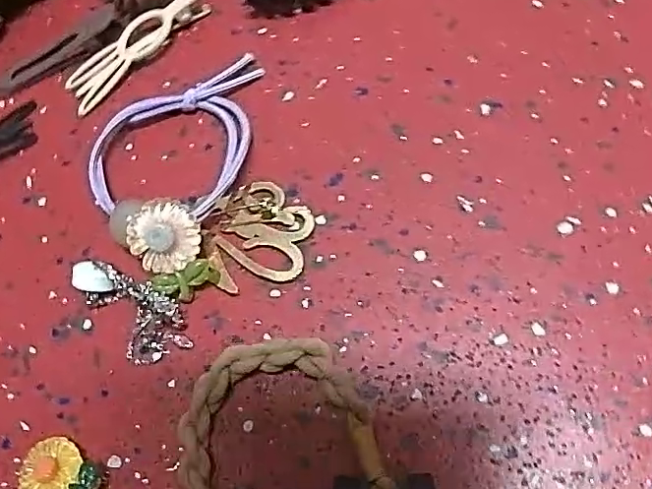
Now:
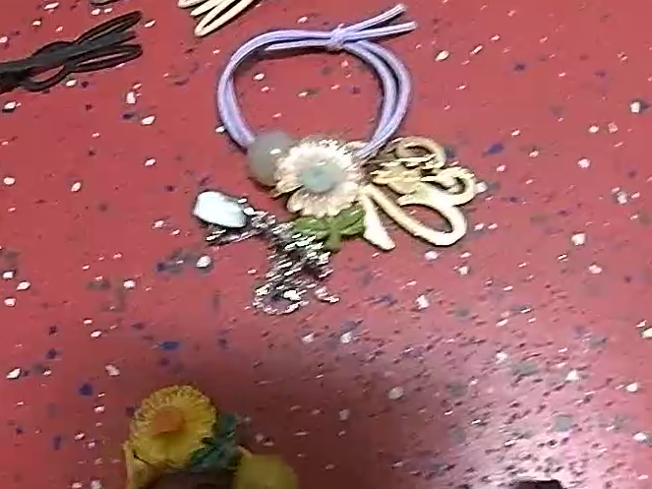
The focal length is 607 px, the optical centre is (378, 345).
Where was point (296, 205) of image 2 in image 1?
[147, 265]
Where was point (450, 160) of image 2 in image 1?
[290, 199]
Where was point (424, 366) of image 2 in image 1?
[272, 399]
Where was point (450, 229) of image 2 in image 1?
[290, 266]
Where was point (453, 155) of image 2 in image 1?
[294, 193]
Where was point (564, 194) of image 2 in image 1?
[406, 212]
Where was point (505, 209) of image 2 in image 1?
[345, 237]
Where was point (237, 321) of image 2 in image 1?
[114, 373]
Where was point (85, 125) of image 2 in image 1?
out of view
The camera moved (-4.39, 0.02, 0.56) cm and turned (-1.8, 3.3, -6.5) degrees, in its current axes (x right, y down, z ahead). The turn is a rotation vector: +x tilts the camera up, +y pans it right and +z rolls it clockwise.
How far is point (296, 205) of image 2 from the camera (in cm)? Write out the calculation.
Match in image 1: (147, 265)
Lens distortion: too large to triangulate
Depth by eye ~ 13.1 cm
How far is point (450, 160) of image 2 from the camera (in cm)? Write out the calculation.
Match in image 1: (290, 199)
Lens distortion: too large to triangulate
Depth by eye ~ 14.4 cm
